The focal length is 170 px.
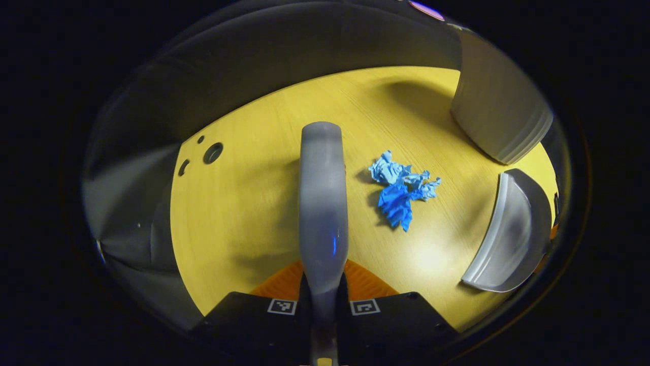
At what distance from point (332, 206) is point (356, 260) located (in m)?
0.099

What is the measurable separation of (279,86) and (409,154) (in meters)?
0.342

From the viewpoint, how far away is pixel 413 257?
14.5 centimetres

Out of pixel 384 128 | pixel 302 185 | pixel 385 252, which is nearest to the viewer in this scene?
pixel 302 185

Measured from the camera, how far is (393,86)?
0.924 ft

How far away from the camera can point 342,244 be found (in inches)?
3.74

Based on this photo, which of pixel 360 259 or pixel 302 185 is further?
pixel 360 259

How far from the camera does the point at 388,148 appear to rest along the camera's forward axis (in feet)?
0.691

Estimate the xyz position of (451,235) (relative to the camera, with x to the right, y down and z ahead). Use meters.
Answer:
(0.156, 0.069, 0.145)

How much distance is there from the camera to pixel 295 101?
29.1 centimetres

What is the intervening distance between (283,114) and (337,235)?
0.280 m

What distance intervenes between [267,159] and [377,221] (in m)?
0.183

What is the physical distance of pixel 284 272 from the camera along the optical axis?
0.104 m

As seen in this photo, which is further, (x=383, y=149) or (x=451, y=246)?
(x=383, y=149)

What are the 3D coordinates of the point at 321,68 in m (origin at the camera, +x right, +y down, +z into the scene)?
(-0.008, -0.323, 0.296)

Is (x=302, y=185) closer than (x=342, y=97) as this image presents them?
Yes

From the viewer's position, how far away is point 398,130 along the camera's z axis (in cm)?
22.2

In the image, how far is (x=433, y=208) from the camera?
0.165 m

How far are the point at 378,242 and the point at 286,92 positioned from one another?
1.259 ft

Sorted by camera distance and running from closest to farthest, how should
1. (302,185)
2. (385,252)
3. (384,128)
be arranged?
(302,185), (385,252), (384,128)

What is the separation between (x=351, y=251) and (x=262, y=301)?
0.387 feet

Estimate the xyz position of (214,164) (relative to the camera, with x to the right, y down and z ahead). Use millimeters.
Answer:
(-208, -46, 255)

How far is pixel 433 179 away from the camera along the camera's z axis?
18.0 cm
